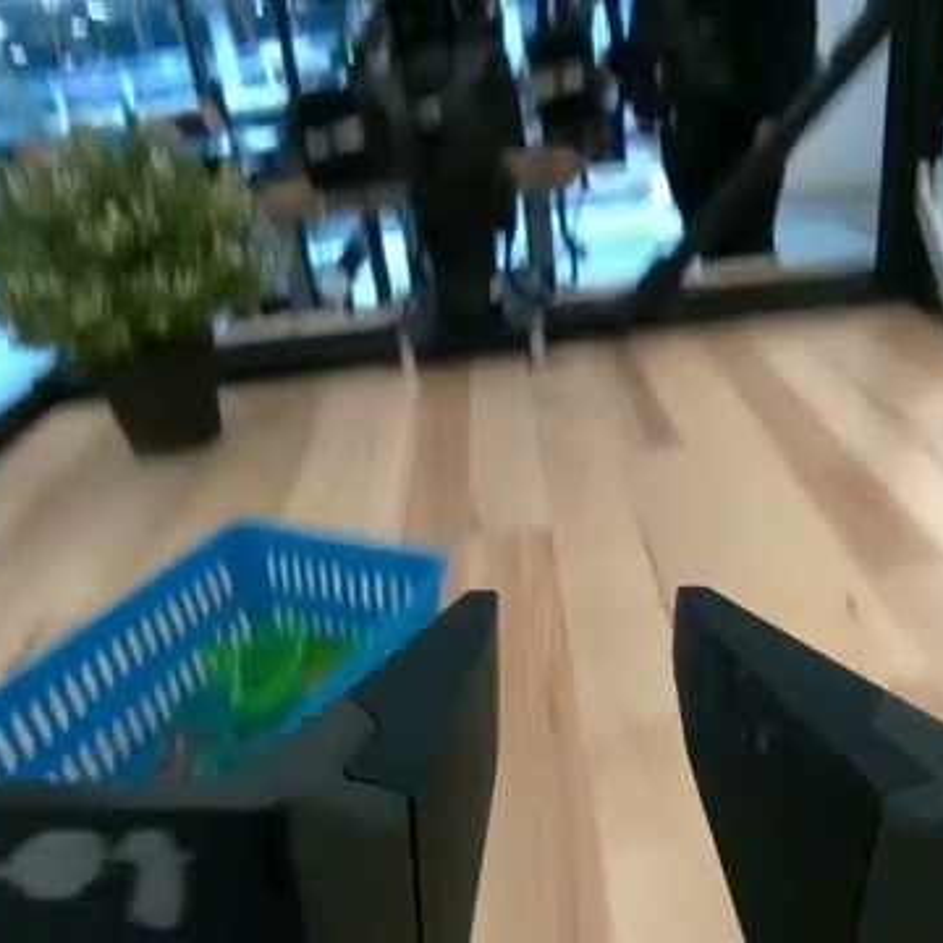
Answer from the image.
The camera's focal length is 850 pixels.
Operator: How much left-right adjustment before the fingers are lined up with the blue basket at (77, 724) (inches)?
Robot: Left 6.7 in
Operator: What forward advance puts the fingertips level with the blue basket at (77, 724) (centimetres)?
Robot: About 16.1 cm
